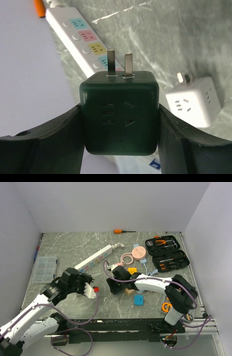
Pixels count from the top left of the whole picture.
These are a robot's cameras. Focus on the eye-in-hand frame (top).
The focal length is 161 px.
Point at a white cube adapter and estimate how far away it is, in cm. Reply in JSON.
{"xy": [195, 102], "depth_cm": 21.2}
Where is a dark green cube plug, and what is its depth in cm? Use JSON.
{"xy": [118, 97], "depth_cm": 10.7}
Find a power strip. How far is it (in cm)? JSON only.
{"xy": [84, 37], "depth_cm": 36.9}
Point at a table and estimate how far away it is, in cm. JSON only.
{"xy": [214, 33], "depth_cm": 21.7}
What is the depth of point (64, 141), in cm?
8.9
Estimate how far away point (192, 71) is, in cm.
26.1
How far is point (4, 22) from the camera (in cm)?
48.8
